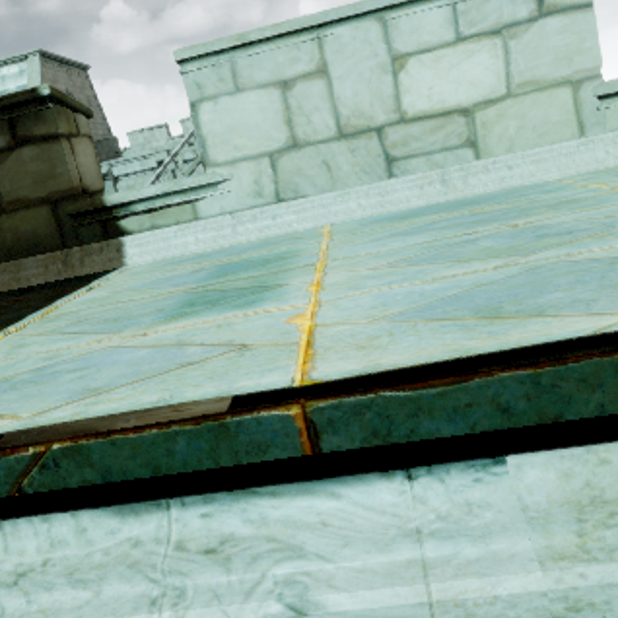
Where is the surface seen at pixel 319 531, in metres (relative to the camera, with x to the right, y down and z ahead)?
(0.02, 0.47, 1.34)

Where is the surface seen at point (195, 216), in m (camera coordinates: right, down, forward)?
(-0.78, -0.63, 4.13)

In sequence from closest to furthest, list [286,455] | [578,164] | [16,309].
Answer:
1. [286,455]
2. [16,309]
3. [578,164]

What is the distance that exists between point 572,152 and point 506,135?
393mm

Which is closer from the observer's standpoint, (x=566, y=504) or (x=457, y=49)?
(x=566, y=504)

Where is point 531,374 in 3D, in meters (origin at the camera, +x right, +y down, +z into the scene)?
(0.40, 0.11, 1.16)

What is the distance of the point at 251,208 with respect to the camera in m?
4.08

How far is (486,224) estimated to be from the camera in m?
2.59

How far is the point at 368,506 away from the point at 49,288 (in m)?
2.89

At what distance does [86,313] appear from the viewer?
8.19ft

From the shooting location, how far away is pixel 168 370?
4.85 feet

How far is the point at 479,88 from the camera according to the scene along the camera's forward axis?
12.6 ft

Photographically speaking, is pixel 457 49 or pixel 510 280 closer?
pixel 510 280

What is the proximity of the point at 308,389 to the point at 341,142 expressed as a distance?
8.97 feet

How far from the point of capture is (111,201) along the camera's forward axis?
13.5ft

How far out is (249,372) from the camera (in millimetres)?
1342

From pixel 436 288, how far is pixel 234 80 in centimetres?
272

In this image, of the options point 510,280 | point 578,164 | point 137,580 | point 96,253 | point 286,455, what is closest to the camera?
point 286,455

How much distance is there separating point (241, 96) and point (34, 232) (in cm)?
174

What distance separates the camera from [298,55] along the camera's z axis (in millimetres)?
3843

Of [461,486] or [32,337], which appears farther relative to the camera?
[32,337]

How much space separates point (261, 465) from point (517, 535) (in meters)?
0.52

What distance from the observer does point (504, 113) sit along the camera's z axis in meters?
3.88
